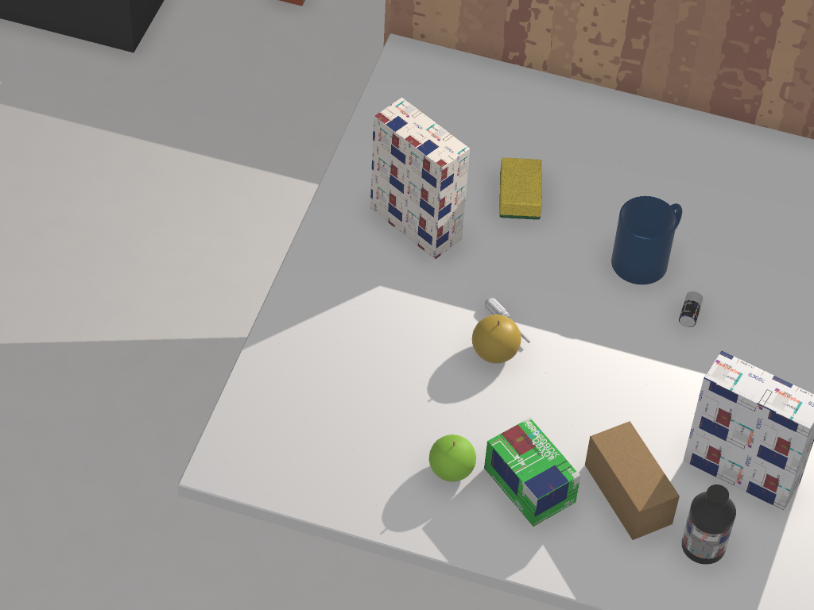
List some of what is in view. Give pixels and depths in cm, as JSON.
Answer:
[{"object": "battery", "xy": [691, 309], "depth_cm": 312.7}, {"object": "sponge", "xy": [521, 188], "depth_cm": 325.3}]

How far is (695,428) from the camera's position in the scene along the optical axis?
2918mm

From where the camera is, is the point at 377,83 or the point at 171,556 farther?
the point at 171,556

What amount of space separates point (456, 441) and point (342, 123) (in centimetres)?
173.5

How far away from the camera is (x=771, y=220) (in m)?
3.280

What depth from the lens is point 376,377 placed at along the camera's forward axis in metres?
3.057

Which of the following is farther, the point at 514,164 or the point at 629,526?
the point at 514,164

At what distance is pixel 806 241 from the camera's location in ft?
10.681

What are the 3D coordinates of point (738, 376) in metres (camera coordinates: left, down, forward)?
(-0.447, 0.097, 2.835)

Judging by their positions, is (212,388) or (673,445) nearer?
(673,445)

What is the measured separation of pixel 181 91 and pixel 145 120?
0.114 metres

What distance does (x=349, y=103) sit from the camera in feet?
15.017

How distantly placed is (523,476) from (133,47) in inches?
81.74

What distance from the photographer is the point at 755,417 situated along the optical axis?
9.283 feet

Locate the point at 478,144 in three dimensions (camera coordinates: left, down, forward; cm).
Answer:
(-11.4, -25.7, 335.8)

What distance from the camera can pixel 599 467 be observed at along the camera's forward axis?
2.922 meters

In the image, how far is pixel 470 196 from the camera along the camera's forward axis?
3287mm

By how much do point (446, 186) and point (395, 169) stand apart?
0.097m
